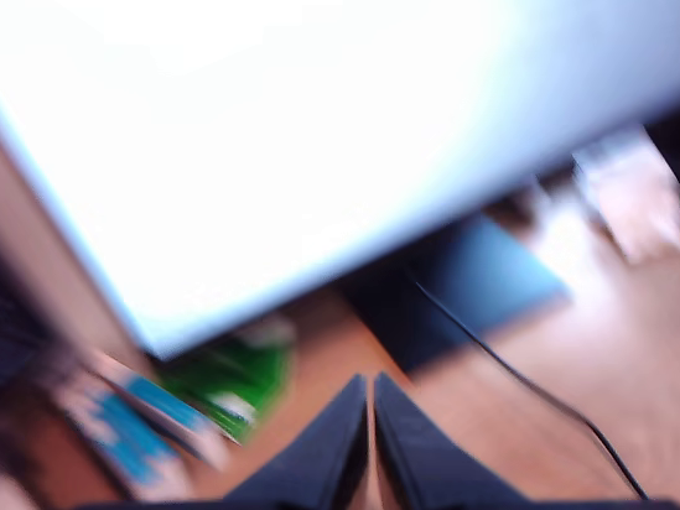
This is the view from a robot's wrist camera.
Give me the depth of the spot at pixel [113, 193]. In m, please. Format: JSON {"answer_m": 0.338}
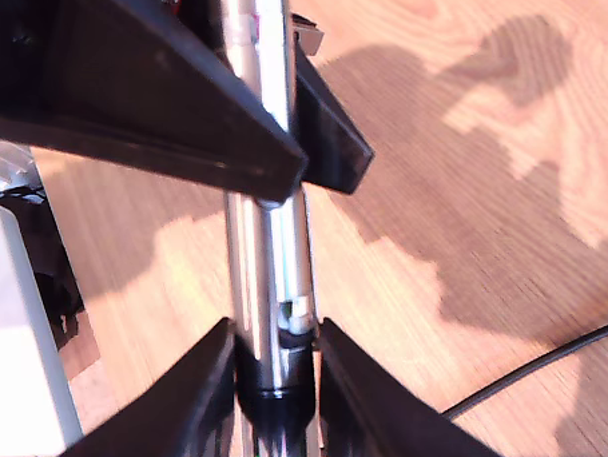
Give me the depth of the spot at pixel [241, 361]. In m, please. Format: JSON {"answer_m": 0.125}
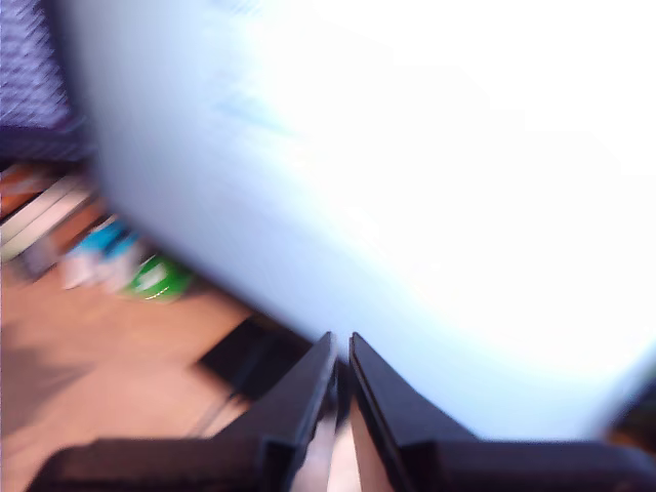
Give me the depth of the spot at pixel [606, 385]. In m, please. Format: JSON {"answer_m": 0.270}
